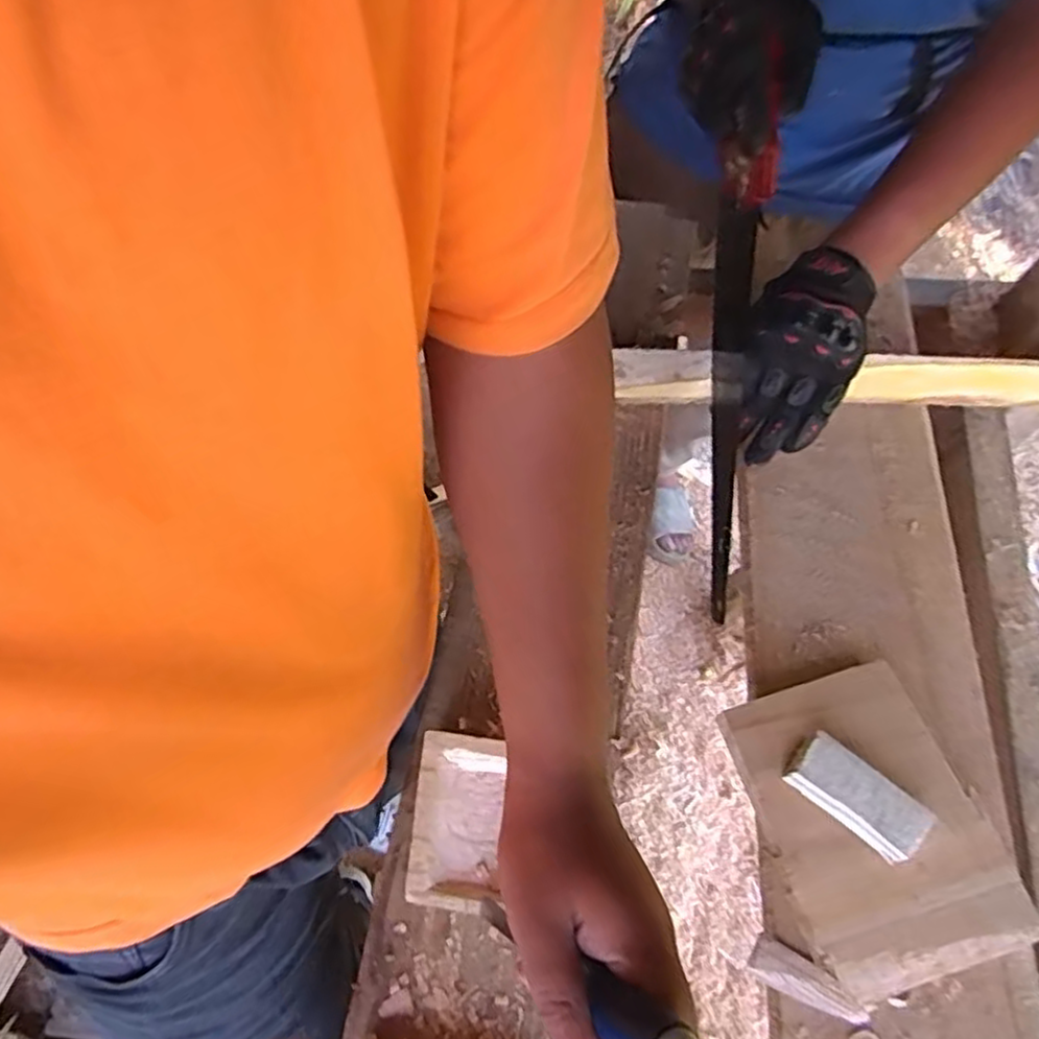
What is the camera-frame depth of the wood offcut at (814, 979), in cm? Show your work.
Opposite edges: (752, 951), (869, 1020)
Physical size across the line of sight ≈ 9.1 cm
Size in the image = √((869 - 752)² + (1020 - 951)²) = 136 px
Focal length ≈ 740 px
Distance = focal length × physical size / size in the image = 740 × 9.1 / 136 = 49.5 cm
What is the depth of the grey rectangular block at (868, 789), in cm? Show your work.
Opposite edges: (798, 749), (922, 846)
Physical size across the line of sight ≈ 10.7 cm
Size in the image = √((922 - 798)² + (846 - 749)²) = 157 px
Distance = focal length × physical size / size in the image = 740 × 10.7 / 157 = 50.4 cm
